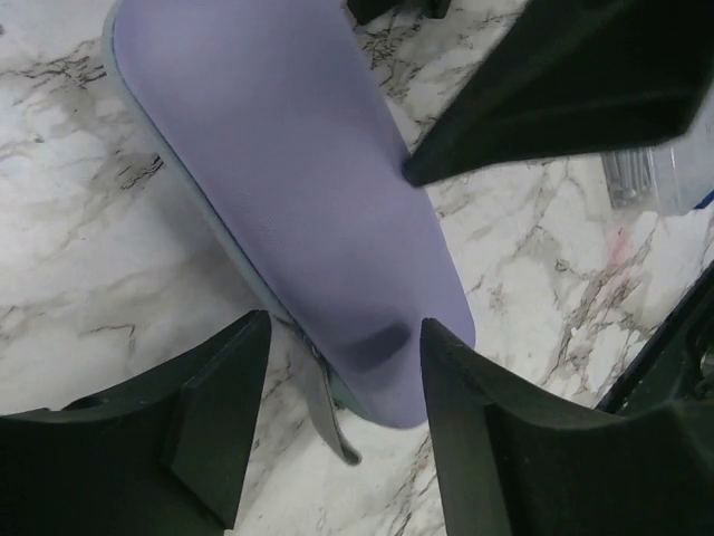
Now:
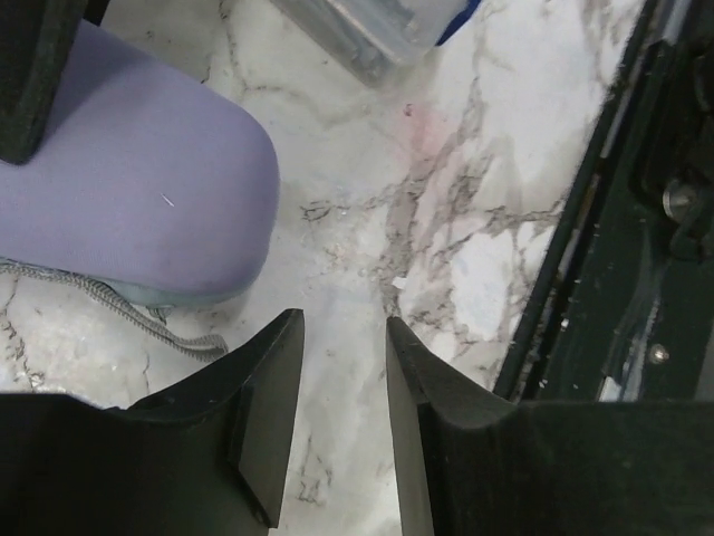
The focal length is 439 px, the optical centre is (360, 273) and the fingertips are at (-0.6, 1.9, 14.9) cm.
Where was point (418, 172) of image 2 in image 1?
[608, 270]
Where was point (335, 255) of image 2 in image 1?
[557, 297]
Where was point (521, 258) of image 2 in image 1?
[626, 351]
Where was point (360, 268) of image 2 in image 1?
[563, 312]
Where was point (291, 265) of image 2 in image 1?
[538, 291]
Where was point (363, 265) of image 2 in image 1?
[564, 311]
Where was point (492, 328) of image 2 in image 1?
[597, 386]
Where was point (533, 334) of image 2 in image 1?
[604, 404]
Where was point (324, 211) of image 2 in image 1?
[564, 268]
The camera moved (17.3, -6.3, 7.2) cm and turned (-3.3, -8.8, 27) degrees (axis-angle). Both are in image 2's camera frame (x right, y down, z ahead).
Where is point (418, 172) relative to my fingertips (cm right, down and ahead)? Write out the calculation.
Match in image 1: (608, 270)
Lens distortion: small
Corrected for the turn = (608, 270) rotated by (3.3, 8.8, -27) degrees = (668, 102)
Shift in x = 668 - 418 = 250 px
Pixels from centre = 668 - 360 = 308 px
Depth = (focal length · move right - pixels from centre · move ahead) / shift = (439 · 17.3 - 308 · 7.2) / 250 = (7594.7 - 2217.6) / 250 = 5377.1 / 250 = 21.5 cm
Right of the camera = (x - centre x) · depth / focal length = (418 - 360) · 21.5 / 439 = 2.8 cm
Down from the camera = (y - centre y) · depth / focal length = (172 - 273) · 21.5 / 439 = -4.9 cm
From the fingertips = (right, down, depth) - fingertips = (2.8, -4.9, 21.5) - (-0.6, 1.9, 14.9) = (3.4, -6.8, 6.6) cm
Would the fingertips close on that exact spot? no
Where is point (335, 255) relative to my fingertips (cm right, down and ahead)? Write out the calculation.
Match in image 1: (557, 297)
Lens distortion: small
Corrected for the turn = (557, 297) rotated by (3.3, 8.8, -27) degrees = (625, 157)
Shift in x = 625 - 335 = 290 px
Pixels from centre = 625 - 360 = 265 px
Depth = (focal length · move right - pixels from centre · move ahead) / shift = (439 · 17.3 - 265 · 7.2) / 290 = (7594.7 - 1908) / 290 = 5686.7 / 290 = 19.6 cm
Right of the camera = (x - centre x) · depth / focal length = (335 - 360) · 19.6 / 439 = -1.1 cm
Down from the camera = (y - centre y) · depth / focal length = (255 - 273) · 19.6 / 439 = -0.8 cm
From the fingertips = (right, down, depth) - fingertips = (-1.1, -0.8, 19.6) - (-0.6, 1.9, 14.9) = (-0.5, -2.7, 4.7) cm
Would the fingertips close on that exact spot? no
